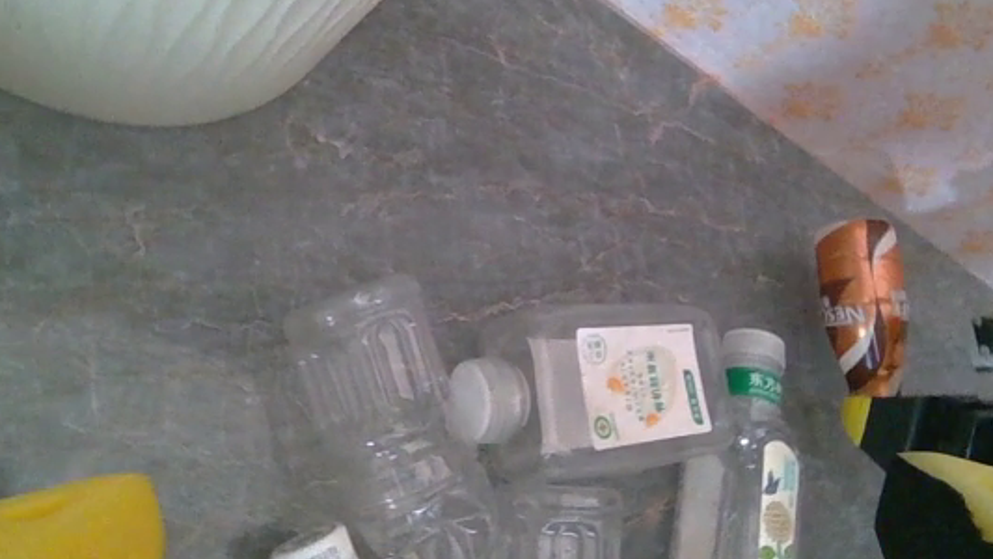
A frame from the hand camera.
For the green-cap bottle at x=749, y=490 to be deleted by the crop, which half of the frame should be trimmed off, right or left?
right

Placing a thin print of this photo face down on a lightbox and looking down through the paper, which side would the green-cap bottle at x=749, y=490 appear on: left or right?
left

